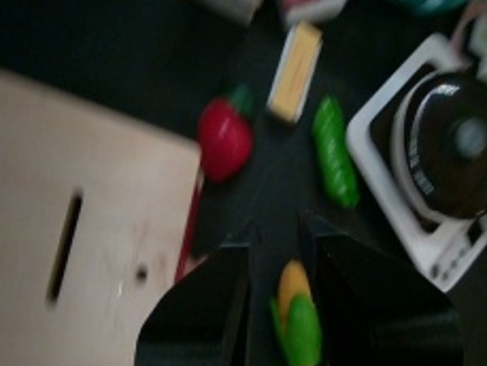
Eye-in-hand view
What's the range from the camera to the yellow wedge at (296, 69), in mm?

About 334 millimetres.

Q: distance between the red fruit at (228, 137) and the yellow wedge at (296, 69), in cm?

About 9.1 centimetres.

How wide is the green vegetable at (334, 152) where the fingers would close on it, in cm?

About 2.7 centimetres.

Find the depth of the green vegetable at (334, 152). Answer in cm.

About 33.4 centimetres.

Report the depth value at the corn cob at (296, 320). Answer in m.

About 0.294 metres.

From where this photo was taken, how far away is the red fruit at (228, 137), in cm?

About 29.6 centimetres.

